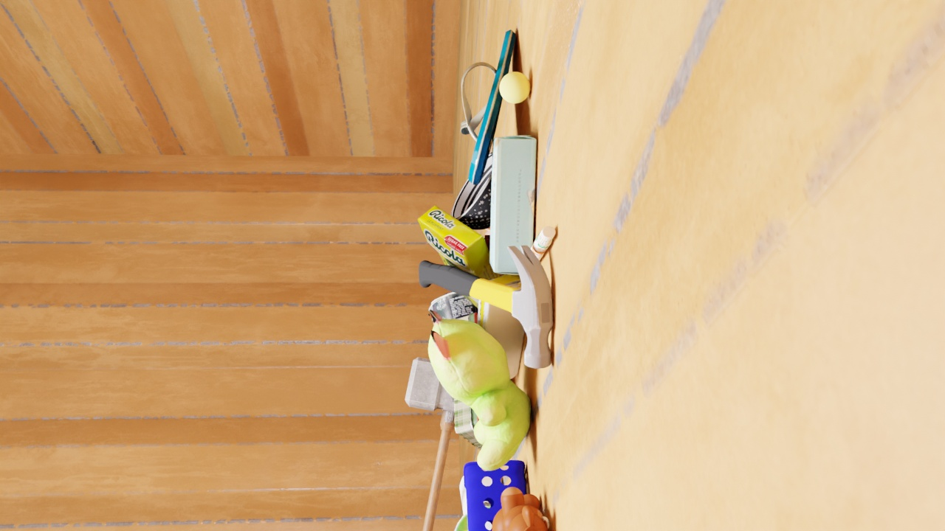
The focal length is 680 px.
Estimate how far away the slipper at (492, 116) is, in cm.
97.5
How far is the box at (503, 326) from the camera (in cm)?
93.7
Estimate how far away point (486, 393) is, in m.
0.82
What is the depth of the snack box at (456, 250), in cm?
99.8
